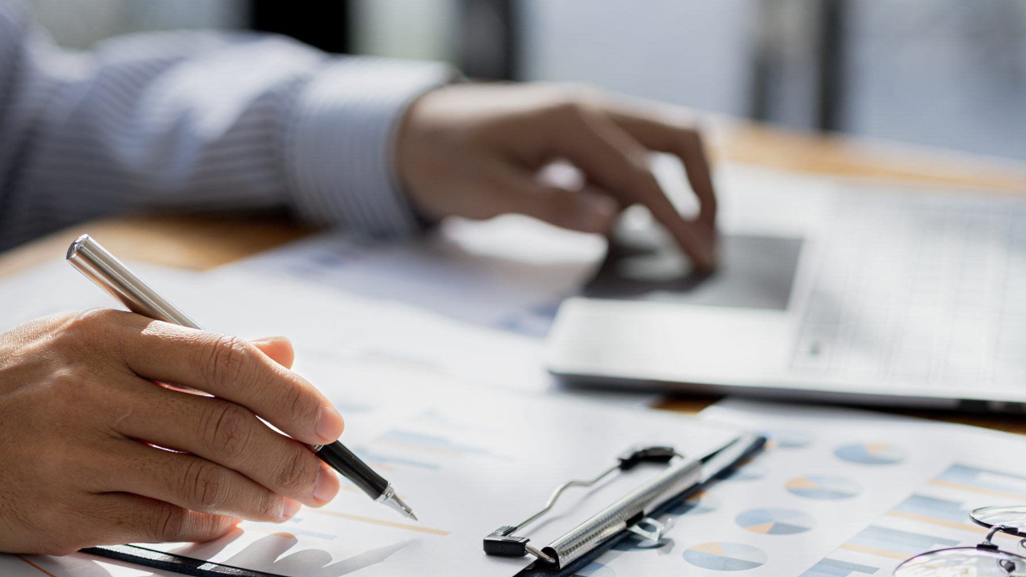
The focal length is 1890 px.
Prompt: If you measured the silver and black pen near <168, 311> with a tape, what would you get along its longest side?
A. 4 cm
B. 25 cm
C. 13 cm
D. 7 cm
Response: C.

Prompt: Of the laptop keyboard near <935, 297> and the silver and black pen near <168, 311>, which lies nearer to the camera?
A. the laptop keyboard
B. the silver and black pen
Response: B.

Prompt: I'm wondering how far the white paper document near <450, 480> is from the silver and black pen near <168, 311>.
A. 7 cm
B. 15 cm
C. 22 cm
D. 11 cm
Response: D.

